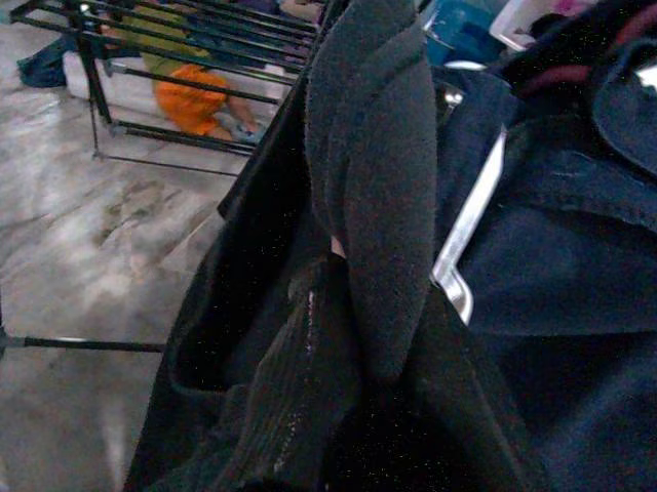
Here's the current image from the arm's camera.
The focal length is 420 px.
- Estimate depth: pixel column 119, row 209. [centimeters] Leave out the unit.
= 100.8
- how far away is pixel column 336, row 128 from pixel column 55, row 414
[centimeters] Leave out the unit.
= 87.3
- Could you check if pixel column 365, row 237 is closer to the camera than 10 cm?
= yep
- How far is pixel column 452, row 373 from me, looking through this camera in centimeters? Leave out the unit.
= 5.8
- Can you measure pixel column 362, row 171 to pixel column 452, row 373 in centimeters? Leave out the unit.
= 3.1
